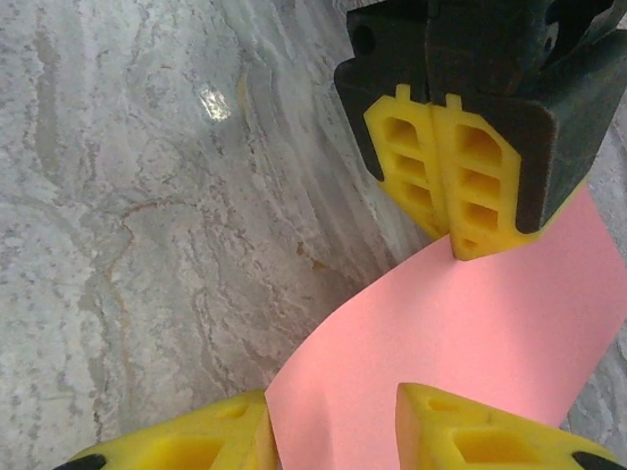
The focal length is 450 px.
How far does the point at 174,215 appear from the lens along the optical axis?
12.9cm

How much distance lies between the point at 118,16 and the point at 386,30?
0.098m

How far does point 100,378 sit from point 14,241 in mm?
39

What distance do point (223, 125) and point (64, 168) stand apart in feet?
0.160

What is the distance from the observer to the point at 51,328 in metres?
0.106

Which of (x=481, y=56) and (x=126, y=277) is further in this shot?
(x=126, y=277)

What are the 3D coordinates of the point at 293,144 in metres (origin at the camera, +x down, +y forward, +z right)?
(-0.032, 0.157, -0.007)

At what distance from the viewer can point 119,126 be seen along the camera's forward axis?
0.428 ft

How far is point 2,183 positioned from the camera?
112 millimetres

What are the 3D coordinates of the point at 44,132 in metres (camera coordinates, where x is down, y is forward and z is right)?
(-0.027, 0.121, -0.071)

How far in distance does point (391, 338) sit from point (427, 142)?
2.10 inches

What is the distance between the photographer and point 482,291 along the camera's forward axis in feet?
0.481

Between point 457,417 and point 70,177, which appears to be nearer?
point 457,417

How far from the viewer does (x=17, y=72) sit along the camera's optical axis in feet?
0.404

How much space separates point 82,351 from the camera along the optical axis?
107 millimetres

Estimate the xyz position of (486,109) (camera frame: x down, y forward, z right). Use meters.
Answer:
(-0.024, 0.082, 0.032)

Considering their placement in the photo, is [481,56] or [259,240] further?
[259,240]

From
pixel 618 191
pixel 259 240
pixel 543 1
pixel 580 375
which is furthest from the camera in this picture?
pixel 618 191

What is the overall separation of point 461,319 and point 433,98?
79mm

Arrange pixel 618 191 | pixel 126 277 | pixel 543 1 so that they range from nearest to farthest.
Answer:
pixel 543 1
pixel 126 277
pixel 618 191

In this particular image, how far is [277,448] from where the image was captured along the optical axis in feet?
0.292

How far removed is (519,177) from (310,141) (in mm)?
86

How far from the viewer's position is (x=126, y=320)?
0.374 ft
